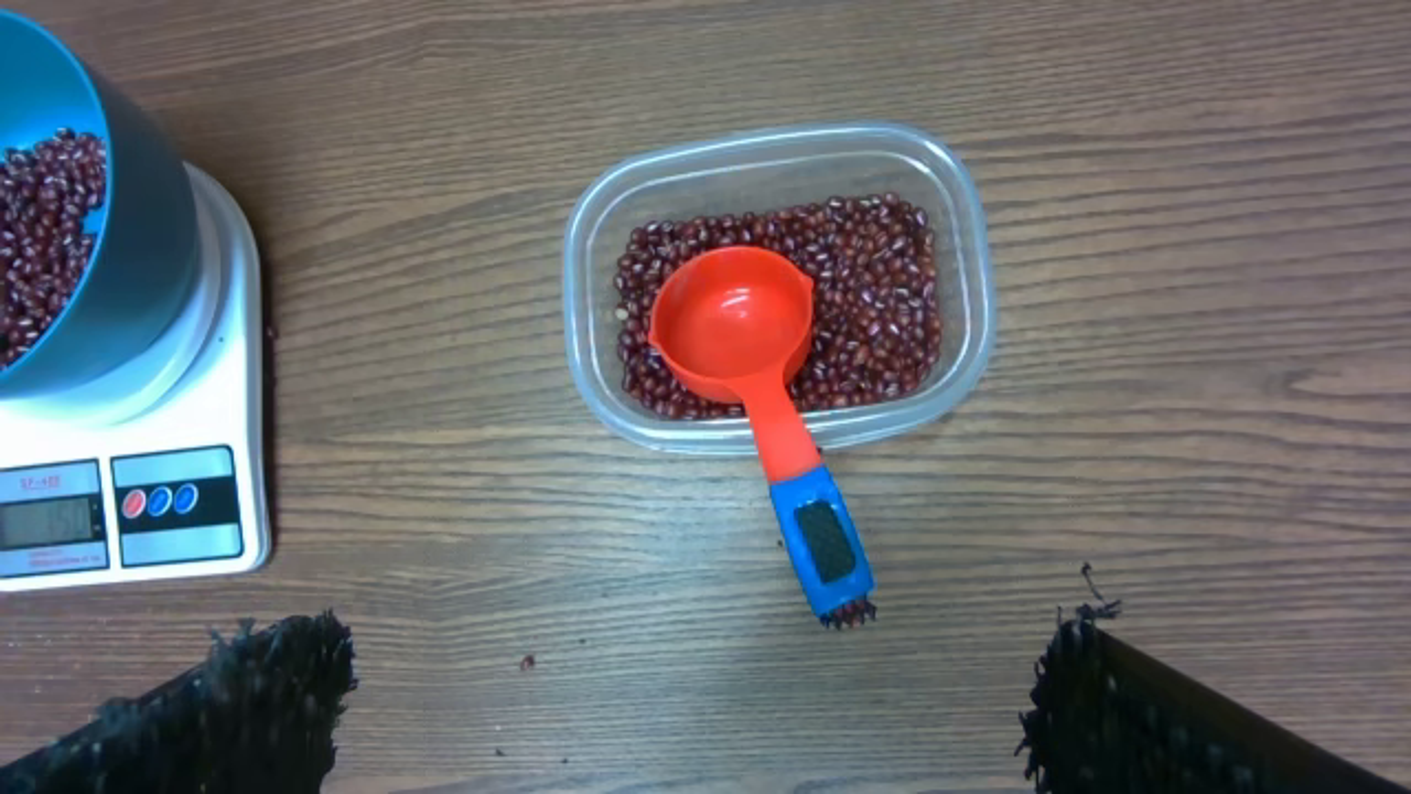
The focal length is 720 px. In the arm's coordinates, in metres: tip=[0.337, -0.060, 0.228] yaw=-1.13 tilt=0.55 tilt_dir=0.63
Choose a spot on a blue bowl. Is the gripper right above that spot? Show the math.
Blue bowl: pixel (56, 95)
Going straight down, the gripper lands at: (761, 529)
Gap right in the picture ≈ -0.328 m
Gap up in the picture ≈ 0.199 m
Picture right, in the arm's axes = (cos(yaw), sin(yaw)) = (cos(-1.13), sin(-1.13)) = (0.427, -0.904)
Picture up, in the arm's axes = (-sin(yaw), cos(yaw)) = (0.904, 0.427)
Move = gap right * picture right + gap up * picture up = -0.328 * (0.427, -0.904) + 0.199 * (0.904, 0.427) = (0.040, 0.381) m
New position = tip + move = (0.337, -0.060) + (0.040, 0.381) = (0.377, 0.321) m
Distance to move = sqrt(0.040^2 + 0.381^2) = 0.383 m
Lined up (within 0.02 m)? 0.383 >= 0.02, so no
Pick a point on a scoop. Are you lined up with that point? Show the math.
Scoop: pixel (733, 309)
Going straight down, the gripper lands at: (761, 529)
Gap right in the picture ≈ -0.010 m
Gap up in the picture ≈ 0.094 m
Picture right, in the arm's axes = (cos(yaw), sin(yaw)) = (cos(-1.13), sin(-1.13)) = (0.427, -0.904)
Picture up, in the arm's axes = (-sin(yaw), cos(yaw)) = (0.904, 0.427)
Move = gap right * picture right + gap up * picture up = -0.010 * (0.427, -0.904) + 0.094 * (0.904, 0.427) = (0.081, 0.049) m
New position = tip + move = (0.337, -0.060) + (0.081, 0.049) = (0.418, -0.011) m
Distance to move = sqrt(0.081^2 + 0.049^2) = 0.095 m
Lined up (within 0.02 m)? 0.095 >= 0.02, so no
